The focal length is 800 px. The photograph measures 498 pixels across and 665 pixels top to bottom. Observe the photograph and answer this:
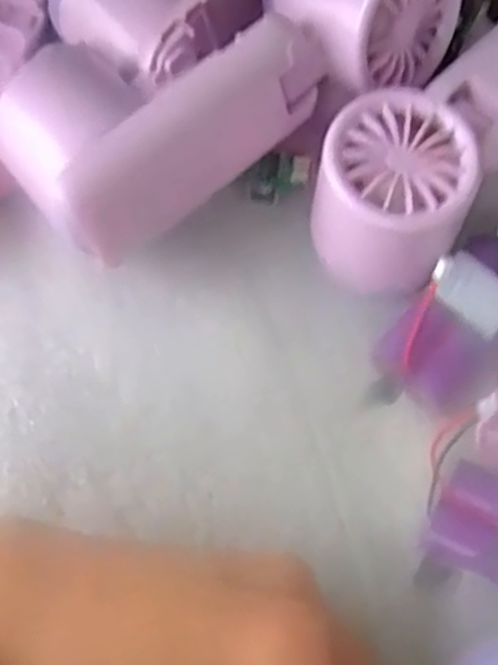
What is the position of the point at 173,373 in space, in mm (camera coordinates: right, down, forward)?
(-29, 16, 310)

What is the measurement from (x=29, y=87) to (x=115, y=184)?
54mm

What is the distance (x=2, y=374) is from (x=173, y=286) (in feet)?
0.246

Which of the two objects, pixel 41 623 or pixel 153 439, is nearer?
pixel 41 623

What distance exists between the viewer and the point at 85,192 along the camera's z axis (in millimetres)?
288

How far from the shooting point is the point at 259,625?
8.50 inches

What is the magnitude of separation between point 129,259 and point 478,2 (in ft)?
0.544

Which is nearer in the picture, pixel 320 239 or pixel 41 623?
pixel 41 623

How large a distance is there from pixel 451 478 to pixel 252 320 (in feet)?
0.321

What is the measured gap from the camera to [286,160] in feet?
1.051

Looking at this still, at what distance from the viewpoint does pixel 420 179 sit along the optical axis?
28.0cm

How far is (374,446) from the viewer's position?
306 mm

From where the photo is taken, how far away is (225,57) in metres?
0.287

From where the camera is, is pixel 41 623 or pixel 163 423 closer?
pixel 41 623

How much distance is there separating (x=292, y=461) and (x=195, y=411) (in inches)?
1.64

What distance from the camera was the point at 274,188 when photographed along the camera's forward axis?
1.071 feet

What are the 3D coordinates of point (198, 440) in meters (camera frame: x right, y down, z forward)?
(-0.019, 0.041, 0.301)

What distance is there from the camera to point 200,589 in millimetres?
223

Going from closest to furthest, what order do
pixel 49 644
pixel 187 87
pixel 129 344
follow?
1. pixel 49 644
2. pixel 187 87
3. pixel 129 344

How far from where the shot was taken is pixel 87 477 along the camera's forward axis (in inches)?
11.75

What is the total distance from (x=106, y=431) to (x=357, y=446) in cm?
9.7

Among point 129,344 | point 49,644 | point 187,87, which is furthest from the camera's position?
point 129,344

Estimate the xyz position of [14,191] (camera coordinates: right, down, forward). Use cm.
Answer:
(-9.4, -5.5, 34.2)
